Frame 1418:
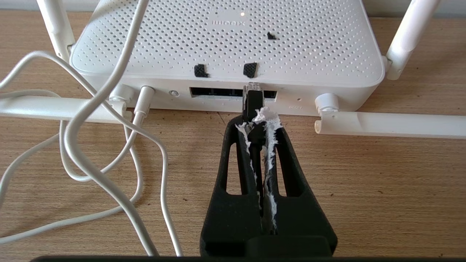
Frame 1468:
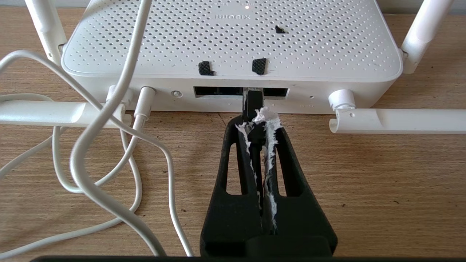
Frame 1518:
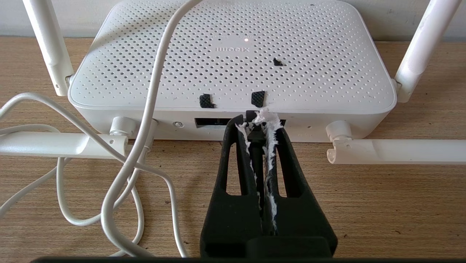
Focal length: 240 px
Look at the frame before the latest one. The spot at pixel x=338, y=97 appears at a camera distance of 13.5 cm.
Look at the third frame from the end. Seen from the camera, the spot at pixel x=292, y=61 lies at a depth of 14.6 cm.
